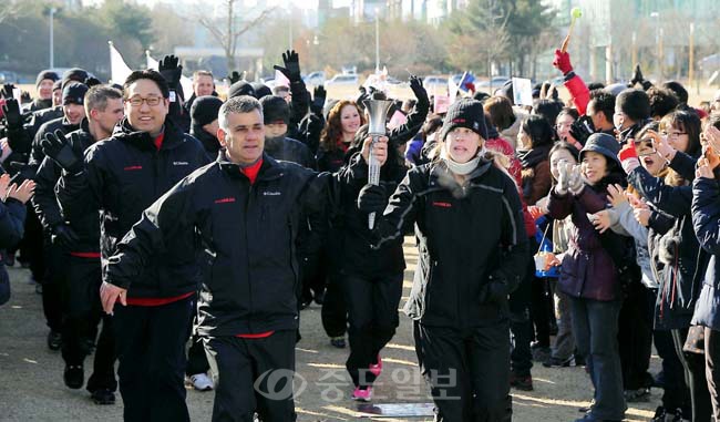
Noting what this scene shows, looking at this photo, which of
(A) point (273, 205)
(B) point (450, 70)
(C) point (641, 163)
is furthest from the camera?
(B) point (450, 70)

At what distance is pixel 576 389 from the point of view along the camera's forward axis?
886 cm

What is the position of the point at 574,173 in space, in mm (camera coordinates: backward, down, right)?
(-7750, -247, 1407)

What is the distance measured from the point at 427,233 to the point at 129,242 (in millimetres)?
1599

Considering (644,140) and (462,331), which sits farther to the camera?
(644,140)

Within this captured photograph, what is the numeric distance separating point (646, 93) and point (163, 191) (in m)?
4.54

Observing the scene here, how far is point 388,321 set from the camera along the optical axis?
8406mm

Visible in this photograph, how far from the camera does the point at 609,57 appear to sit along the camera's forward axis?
251 ft

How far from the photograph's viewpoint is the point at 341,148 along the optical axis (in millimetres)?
9547

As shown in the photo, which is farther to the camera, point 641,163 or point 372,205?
point 641,163

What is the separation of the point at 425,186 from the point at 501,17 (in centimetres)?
6557

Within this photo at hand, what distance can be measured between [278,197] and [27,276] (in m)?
8.84

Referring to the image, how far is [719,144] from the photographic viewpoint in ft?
20.2

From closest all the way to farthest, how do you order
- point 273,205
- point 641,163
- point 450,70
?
1. point 273,205
2. point 641,163
3. point 450,70

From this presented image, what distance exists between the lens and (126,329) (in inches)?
278

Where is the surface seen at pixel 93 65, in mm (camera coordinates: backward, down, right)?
(-78875, -9691, -17791)

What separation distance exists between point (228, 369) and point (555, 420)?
2916 millimetres

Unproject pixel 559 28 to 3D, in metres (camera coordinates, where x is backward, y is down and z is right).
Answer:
(-79.44, -12.29, 13.45)

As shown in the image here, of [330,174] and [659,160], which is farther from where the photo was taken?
[659,160]

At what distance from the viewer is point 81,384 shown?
341 inches

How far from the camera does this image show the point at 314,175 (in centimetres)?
629

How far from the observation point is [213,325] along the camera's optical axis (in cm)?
605

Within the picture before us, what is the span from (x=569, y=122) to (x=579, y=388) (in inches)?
94.0
